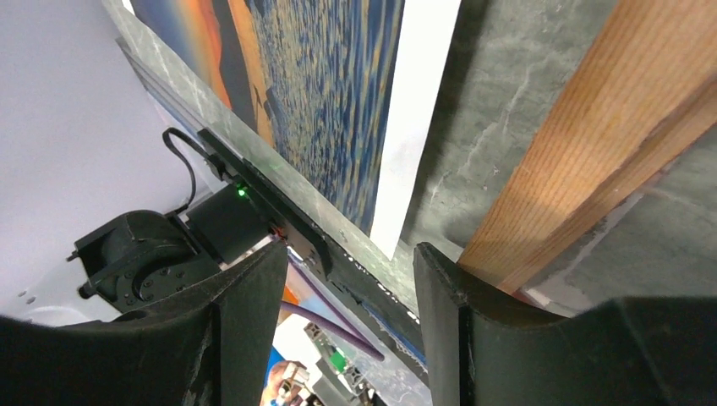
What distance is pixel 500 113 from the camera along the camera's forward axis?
95 millimetres

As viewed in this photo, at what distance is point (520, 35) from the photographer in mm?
78

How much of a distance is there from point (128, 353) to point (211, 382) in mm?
31

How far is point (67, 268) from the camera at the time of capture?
11.08 inches

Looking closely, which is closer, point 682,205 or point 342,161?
point 682,205

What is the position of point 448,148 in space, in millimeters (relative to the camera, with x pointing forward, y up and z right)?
(118, 17, 27)

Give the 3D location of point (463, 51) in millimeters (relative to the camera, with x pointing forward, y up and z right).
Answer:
(92, 38, 25)

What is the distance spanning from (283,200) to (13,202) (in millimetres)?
417

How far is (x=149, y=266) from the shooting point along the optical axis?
28.2 centimetres

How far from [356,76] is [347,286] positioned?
0.231m

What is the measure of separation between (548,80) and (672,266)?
0.052 metres

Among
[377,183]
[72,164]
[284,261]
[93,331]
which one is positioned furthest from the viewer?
[72,164]

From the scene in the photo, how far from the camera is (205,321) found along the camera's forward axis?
7.3cm

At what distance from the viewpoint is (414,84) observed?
0.358 ft

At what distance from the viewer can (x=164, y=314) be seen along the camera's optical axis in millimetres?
73

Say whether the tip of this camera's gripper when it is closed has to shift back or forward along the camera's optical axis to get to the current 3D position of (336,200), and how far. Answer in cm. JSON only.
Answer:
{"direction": "forward", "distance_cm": 7.3}

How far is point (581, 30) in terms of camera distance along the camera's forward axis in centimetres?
6.9

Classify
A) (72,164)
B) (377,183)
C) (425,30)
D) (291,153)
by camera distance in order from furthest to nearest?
1. (72,164)
2. (291,153)
3. (377,183)
4. (425,30)

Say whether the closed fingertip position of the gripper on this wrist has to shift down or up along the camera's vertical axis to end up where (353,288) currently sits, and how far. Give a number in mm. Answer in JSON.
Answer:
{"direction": "down", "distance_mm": 57}

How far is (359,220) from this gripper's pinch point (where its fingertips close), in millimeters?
63

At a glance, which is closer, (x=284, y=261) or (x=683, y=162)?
(x=683, y=162)

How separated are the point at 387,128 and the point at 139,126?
53.7 cm

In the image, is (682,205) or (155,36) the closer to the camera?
(682,205)

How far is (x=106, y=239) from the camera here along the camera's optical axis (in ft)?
0.971

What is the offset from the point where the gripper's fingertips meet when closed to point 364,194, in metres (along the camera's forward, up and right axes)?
(0.035, 0.022, 0.006)

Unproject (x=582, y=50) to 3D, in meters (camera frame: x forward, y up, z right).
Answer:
(0.071, 0.029, 0.042)

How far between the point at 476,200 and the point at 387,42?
0.058 metres
